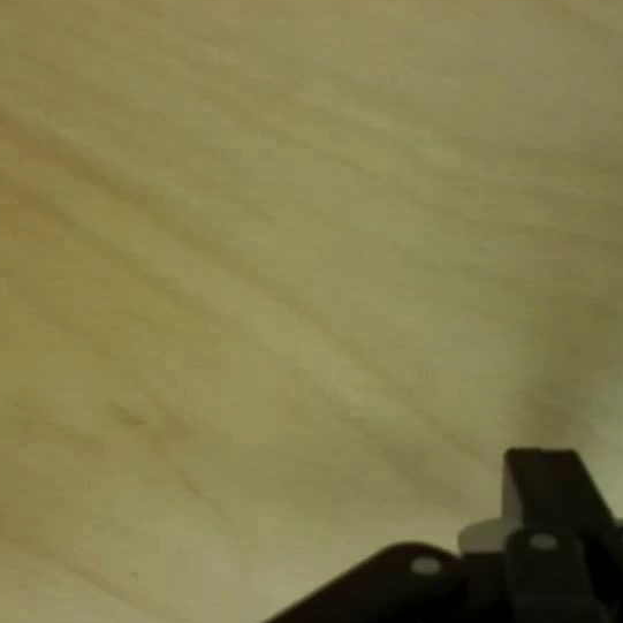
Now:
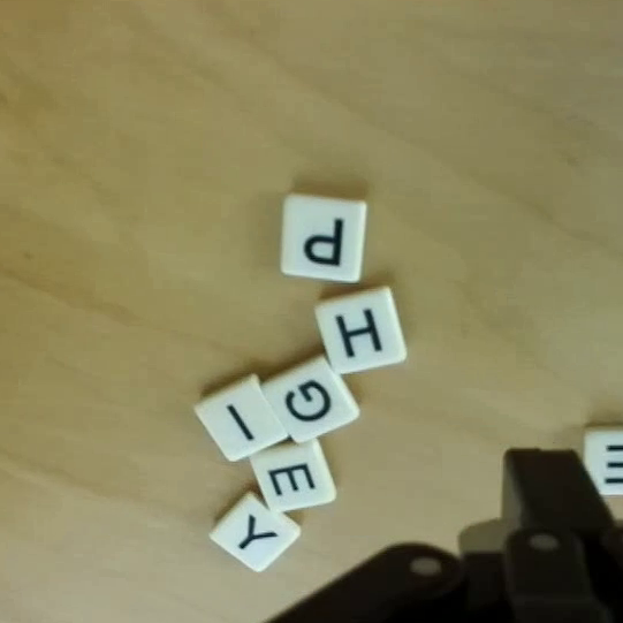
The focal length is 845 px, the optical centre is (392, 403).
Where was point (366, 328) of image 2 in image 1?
out of view
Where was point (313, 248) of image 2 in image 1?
hidden
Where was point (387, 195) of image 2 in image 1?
hidden
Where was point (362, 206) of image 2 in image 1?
hidden
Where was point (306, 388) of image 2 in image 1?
out of view
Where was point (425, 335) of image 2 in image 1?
out of view
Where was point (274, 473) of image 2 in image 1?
out of view
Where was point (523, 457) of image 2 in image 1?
on the gripper
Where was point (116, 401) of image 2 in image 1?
out of view
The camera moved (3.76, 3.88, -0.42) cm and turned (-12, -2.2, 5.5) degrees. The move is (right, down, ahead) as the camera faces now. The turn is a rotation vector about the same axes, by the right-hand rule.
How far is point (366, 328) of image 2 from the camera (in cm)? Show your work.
Match in image 1: out of view, so can't triangulate
Depth ≈ 20.2 cm
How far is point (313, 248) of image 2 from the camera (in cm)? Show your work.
Match in image 1: hidden, so can't triangulate
Depth ≈ 19.7 cm
